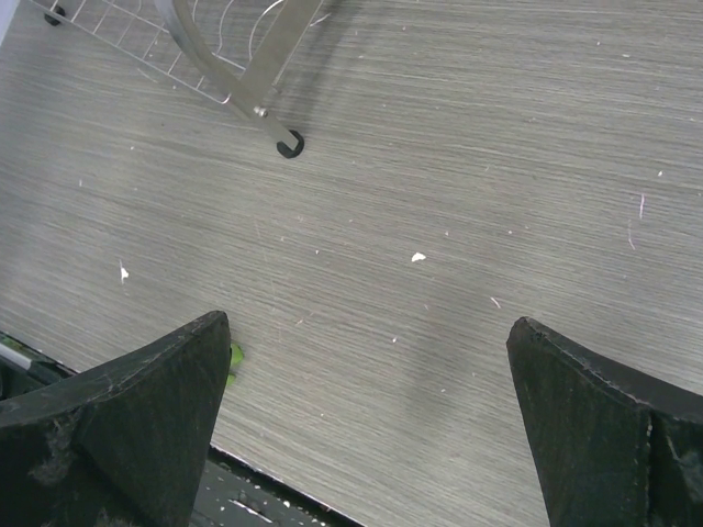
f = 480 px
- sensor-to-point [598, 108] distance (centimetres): 32
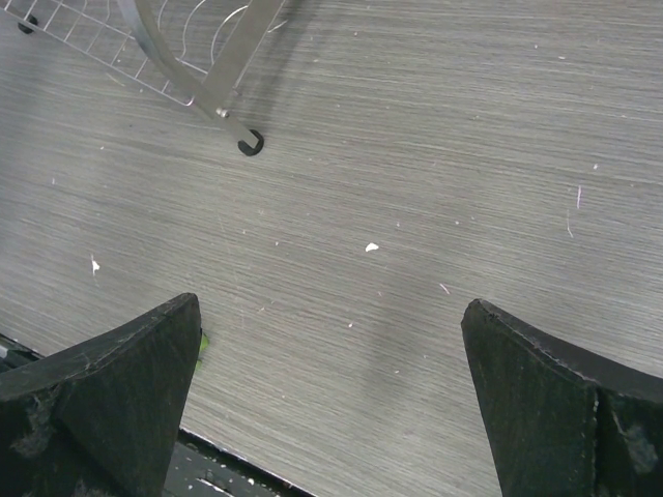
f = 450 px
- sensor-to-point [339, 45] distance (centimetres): 40
